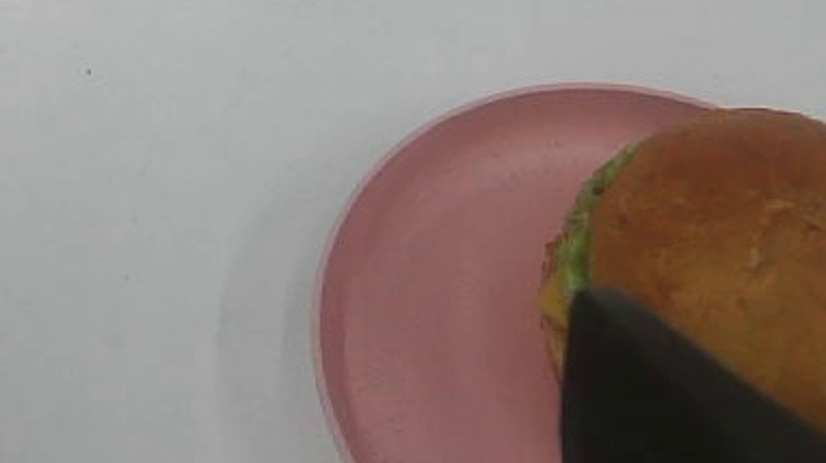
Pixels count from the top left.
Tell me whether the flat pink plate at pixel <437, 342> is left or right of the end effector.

right

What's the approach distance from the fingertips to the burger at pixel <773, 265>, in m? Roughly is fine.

0.14

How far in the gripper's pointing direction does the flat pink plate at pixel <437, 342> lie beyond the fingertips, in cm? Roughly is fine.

21

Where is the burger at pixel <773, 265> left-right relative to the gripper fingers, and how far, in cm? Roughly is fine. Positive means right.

+13

